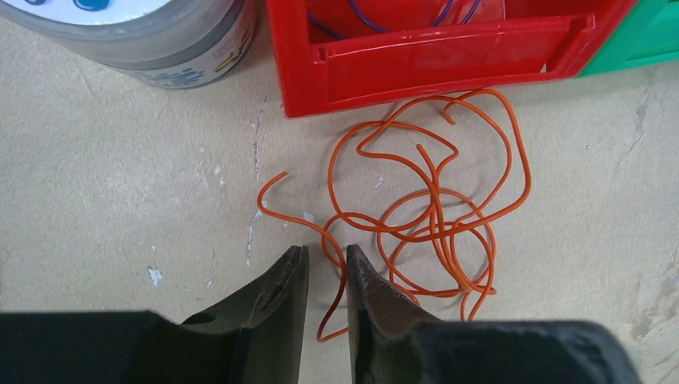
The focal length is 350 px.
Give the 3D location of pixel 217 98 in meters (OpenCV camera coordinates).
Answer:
(-0.053, -0.041, 0.143)

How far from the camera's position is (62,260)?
0.141m

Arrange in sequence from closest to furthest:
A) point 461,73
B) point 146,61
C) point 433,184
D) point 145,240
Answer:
point 146,61, point 461,73, point 145,240, point 433,184

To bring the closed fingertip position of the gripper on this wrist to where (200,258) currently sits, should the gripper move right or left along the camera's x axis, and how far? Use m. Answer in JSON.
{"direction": "left", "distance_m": 0.056}

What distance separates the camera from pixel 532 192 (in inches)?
7.08

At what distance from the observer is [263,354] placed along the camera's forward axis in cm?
6.3

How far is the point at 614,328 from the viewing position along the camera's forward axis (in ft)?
0.674

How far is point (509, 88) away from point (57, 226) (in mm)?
211

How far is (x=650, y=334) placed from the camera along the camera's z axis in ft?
0.696

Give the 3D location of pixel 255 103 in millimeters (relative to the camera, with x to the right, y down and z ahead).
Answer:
(-38, -39, 146)

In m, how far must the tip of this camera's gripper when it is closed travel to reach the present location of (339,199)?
0.026

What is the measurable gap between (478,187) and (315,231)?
0.085 m

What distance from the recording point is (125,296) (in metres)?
0.148

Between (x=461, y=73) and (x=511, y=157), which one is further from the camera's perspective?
(x=511, y=157)

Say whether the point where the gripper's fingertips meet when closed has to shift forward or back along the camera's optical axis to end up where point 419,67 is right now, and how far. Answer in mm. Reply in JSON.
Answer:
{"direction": "back", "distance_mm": 31}

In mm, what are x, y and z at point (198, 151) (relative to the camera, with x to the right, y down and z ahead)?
(-62, -18, 145)

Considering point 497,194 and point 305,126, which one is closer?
point 305,126

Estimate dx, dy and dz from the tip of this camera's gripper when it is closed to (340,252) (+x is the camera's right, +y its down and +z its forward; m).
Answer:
(0.006, 0.002, 0.014)

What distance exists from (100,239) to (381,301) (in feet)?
0.413

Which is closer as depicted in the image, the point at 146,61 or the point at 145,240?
the point at 146,61

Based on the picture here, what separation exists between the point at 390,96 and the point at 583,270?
0.159 m

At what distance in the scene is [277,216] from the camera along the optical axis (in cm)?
15.4

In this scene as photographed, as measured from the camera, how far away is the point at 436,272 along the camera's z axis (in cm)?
17.6

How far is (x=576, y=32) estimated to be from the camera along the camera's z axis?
121 mm

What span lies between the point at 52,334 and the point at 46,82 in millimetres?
143

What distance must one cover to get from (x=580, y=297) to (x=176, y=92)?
0.774ft

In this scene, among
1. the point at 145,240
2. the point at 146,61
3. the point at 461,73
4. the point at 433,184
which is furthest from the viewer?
the point at 433,184
